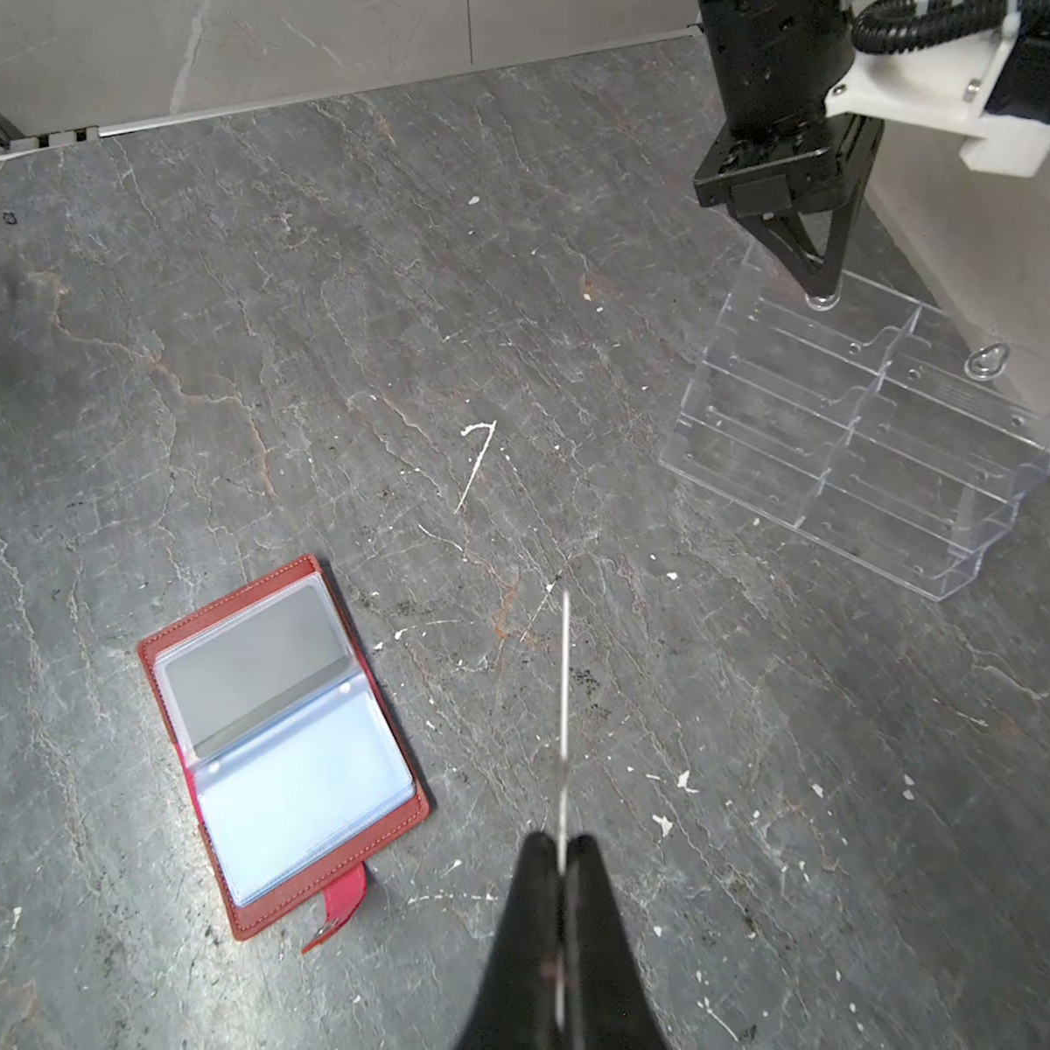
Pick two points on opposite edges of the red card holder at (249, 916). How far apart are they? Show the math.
Actual size ≈ 15.9 cm
Edge pixels: (211, 603), (339, 880)
Size in the image = √((339 − 211)² + (880 − 603)²) = 305 px
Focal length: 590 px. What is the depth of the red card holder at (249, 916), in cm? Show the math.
Depth = focal length × actual size ÷ size in the image = 590 × 15.9 ÷ 305 = 30.8 cm
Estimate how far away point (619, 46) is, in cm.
57.3
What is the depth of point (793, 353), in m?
0.444
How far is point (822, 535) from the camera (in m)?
0.390
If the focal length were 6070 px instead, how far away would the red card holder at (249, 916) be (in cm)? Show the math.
Depth = focal length × actual size ÷ size in the image = 6070 × 15.9 ÷ 305 = 316.4 cm
